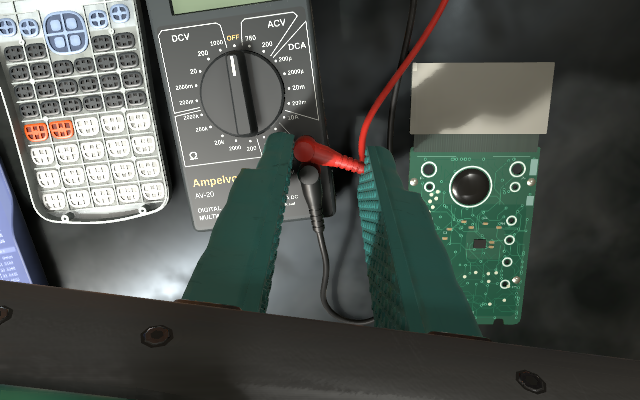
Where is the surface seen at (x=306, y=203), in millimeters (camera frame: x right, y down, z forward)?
(-6, 2, 214)

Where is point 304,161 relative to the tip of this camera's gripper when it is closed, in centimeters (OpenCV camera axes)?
(-1.0, 0.0, -1.2)

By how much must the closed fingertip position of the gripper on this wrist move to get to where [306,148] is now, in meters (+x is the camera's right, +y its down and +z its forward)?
(-0.009, -0.006, -0.014)

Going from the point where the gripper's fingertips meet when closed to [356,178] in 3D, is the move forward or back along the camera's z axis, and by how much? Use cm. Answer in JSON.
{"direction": "forward", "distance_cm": 2.7}

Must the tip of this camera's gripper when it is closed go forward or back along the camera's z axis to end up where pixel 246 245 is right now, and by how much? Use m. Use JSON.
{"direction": "back", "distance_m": 0.092}

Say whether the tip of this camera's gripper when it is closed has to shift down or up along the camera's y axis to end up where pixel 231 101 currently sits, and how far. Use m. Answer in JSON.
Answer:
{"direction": "up", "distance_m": 0.027}

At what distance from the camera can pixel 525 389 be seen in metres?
0.072

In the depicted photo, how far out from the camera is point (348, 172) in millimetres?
234

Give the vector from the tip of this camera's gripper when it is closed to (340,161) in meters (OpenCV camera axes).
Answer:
(0.006, -0.001, -0.010)

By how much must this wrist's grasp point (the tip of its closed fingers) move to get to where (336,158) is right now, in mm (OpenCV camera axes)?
(4, -2, -11)

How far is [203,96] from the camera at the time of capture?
20.0cm

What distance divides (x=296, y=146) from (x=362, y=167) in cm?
2.9

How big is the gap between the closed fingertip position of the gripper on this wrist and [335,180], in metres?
0.029

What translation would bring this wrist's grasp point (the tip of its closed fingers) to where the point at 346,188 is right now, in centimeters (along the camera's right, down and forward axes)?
(1.0, 1.0, 2.8)

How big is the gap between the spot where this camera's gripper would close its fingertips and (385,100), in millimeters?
46

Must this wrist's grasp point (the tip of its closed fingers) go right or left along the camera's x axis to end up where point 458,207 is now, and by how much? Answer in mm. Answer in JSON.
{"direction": "right", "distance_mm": 67}

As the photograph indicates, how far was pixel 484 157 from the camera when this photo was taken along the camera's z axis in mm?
229

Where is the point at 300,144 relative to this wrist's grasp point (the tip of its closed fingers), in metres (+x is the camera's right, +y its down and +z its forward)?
(-0.011, -0.007, -0.014)
